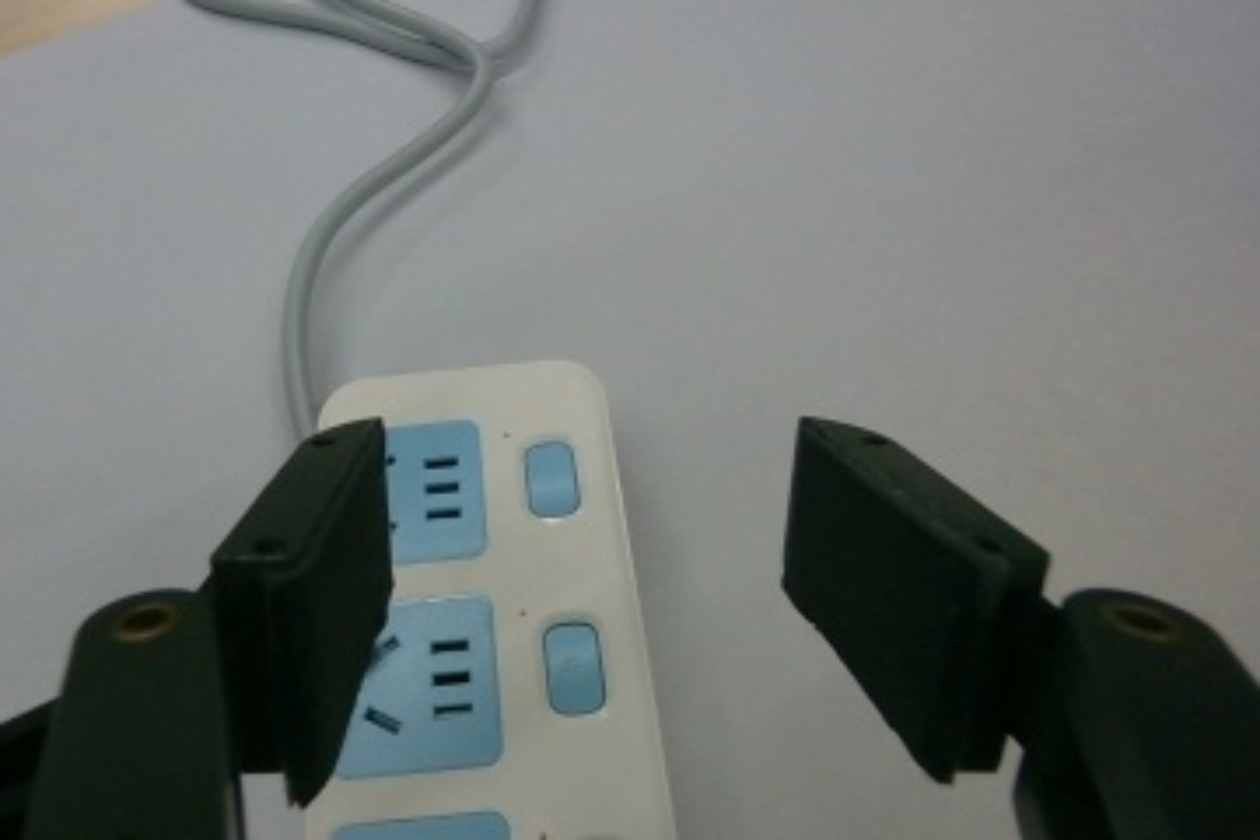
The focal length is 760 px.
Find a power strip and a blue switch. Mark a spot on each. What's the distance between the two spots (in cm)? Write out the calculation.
Power strip: at (505, 736), depth ≈ 15.1 cm
Blue switch: at (572, 642), depth ≈ 15.9 cm
Gap in the image plane ≈ 2.2 cm
Depth gap = 15.9 - 15.1 = 0.8 cm
Total distance = √(gap in the image plane² + depth gap²) = √(2.2² + 0.8²) = 2.3 cm
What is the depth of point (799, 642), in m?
0.18
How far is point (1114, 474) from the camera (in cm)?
20.3
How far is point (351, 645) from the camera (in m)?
0.08
